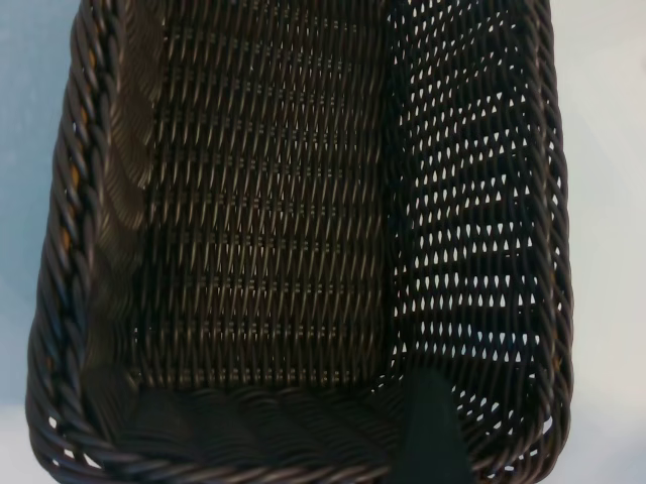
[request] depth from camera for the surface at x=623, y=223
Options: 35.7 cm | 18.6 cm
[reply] 35.7 cm
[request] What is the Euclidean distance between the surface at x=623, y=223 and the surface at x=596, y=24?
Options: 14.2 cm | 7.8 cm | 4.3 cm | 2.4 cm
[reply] 14.2 cm
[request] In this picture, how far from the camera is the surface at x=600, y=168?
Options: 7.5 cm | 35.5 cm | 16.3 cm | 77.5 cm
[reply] 35.5 cm
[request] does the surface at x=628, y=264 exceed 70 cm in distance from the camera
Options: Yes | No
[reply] No
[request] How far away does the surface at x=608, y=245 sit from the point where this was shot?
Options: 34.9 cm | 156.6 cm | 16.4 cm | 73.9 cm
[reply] 34.9 cm
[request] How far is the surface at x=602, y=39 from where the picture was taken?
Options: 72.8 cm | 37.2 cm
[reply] 37.2 cm
